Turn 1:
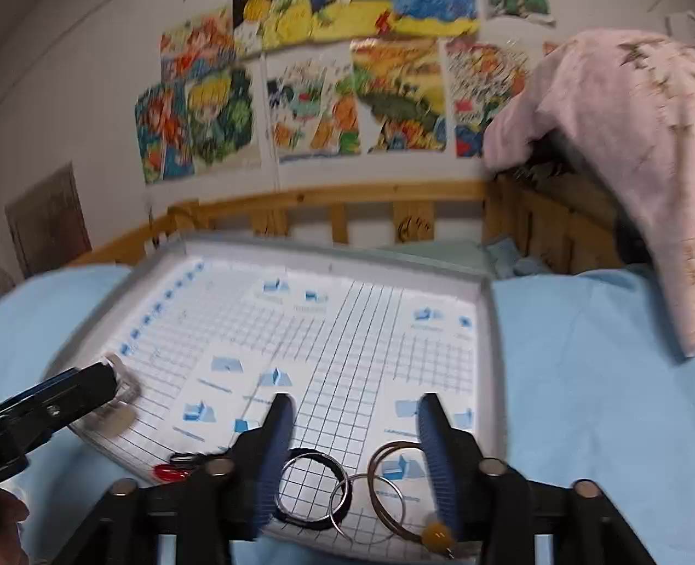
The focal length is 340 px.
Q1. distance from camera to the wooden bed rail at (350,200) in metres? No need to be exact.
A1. 0.99

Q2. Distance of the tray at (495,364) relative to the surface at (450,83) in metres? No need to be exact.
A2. 0.92

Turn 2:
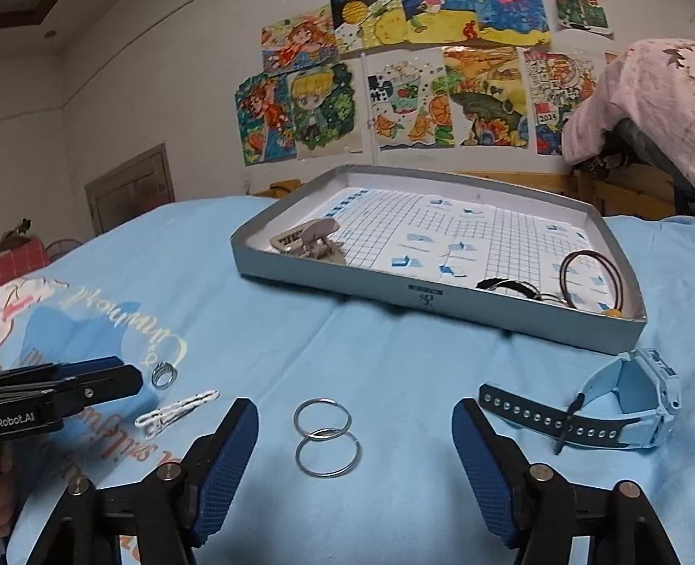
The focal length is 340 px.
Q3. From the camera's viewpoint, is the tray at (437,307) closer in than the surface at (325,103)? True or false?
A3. true

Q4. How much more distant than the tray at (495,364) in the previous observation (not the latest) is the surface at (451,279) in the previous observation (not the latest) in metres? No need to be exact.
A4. 0.09

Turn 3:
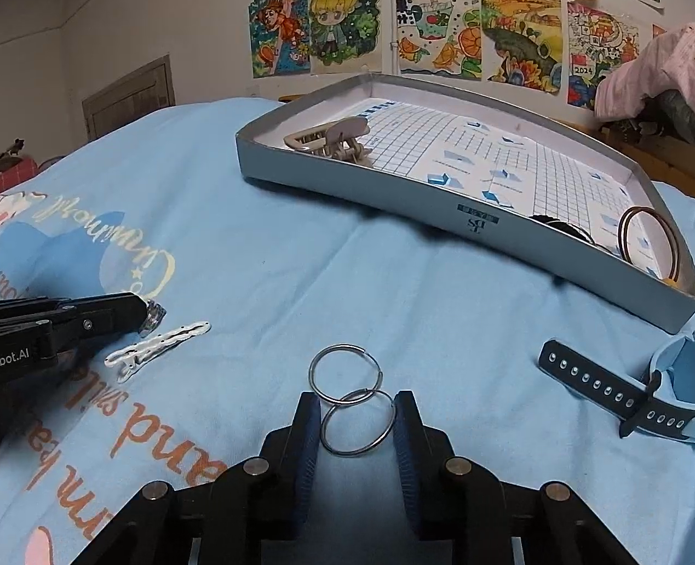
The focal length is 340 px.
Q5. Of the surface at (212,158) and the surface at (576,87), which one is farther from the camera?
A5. surface at (576,87)

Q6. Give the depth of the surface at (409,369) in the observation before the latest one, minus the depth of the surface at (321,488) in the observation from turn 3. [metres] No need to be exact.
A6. 0.10

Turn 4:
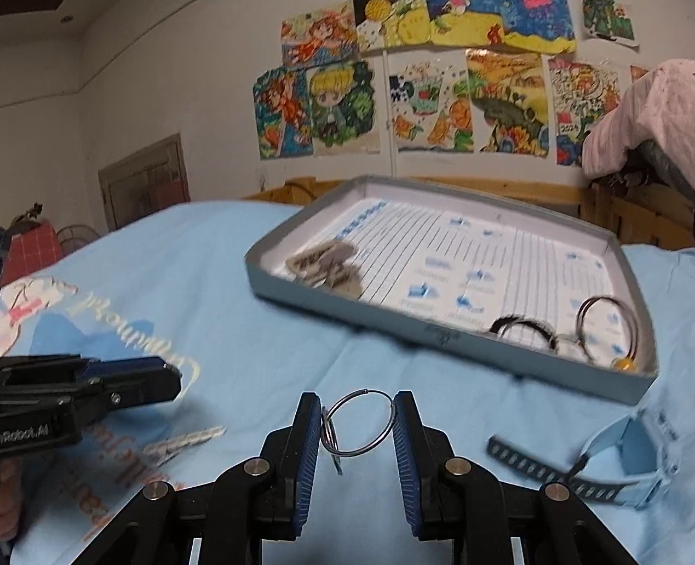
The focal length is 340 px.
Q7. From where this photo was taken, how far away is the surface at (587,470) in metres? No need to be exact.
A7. 0.13

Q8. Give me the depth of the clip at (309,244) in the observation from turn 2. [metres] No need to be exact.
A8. 0.28

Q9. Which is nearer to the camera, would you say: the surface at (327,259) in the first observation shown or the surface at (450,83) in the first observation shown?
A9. surface at (327,259) in the first observation shown

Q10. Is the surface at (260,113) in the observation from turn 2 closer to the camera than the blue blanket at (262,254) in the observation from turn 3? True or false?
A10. false

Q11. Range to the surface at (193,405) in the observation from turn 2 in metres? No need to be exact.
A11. 0.18

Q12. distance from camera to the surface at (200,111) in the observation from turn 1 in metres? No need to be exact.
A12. 0.97

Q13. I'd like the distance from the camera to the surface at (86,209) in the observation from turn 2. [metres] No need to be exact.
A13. 1.81

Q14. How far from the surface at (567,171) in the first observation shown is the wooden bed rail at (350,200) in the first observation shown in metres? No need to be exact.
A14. 0.61

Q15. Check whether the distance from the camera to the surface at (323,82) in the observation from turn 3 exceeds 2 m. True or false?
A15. false

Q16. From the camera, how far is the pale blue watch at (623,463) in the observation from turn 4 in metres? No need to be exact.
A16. 0.12

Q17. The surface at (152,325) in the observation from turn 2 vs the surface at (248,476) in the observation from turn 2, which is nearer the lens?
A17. surface at (248,476) in the observation from turn 2

